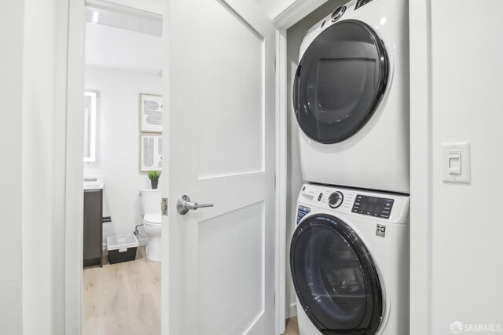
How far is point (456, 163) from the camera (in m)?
0.722
